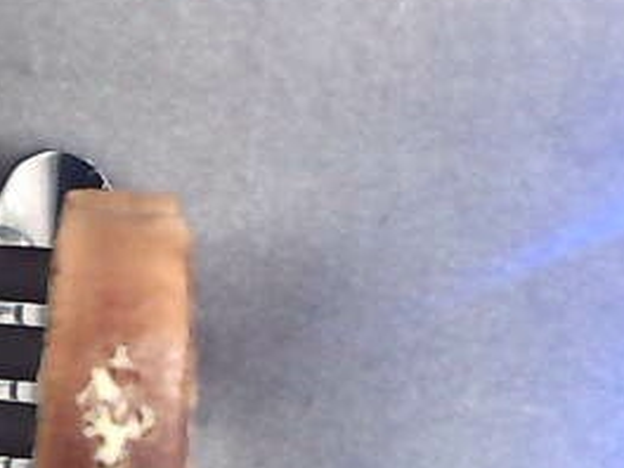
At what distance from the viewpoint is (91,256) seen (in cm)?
12.8

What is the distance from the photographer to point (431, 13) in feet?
0.859

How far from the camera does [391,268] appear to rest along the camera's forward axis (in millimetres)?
258

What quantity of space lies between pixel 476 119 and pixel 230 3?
64 millimetres

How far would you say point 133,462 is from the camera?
11.2 cm

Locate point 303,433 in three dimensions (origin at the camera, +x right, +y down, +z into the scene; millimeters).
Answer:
(-2, 48, 256)

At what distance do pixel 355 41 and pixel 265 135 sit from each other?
1.19 inches

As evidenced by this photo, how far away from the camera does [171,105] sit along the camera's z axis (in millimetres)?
260

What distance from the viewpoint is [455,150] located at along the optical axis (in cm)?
26.0

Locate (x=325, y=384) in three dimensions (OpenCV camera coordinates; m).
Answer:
(0.003, 0.036, 0.256)

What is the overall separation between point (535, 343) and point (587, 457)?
0.029m

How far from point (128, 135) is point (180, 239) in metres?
0.129

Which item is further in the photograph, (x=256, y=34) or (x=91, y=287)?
(x=256, y=34)

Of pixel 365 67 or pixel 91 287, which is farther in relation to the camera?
pixel 365 67

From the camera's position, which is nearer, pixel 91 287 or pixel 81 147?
pixel 91 287

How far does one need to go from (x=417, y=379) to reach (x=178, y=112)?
0.281ft

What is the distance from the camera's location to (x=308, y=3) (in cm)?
26.2

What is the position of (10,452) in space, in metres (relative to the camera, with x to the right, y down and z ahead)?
(-0.074, 0.053, 0.254)

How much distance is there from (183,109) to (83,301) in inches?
5.66

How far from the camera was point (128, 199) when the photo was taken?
0.470ft

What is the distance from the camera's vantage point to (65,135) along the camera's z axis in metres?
0.260
